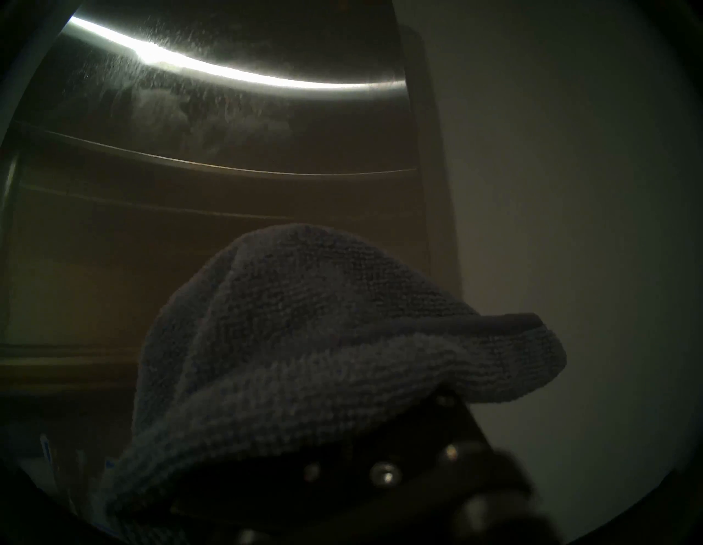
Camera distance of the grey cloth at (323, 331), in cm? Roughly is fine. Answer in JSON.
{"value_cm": 7}
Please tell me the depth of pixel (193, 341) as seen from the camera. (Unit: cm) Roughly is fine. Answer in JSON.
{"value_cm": 7}
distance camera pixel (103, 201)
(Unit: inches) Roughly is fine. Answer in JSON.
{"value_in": 5}
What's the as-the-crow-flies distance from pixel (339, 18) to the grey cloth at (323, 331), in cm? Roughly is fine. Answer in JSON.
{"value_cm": 21}
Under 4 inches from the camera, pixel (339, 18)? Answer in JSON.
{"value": false}
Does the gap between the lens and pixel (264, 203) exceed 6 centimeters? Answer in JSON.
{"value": true}
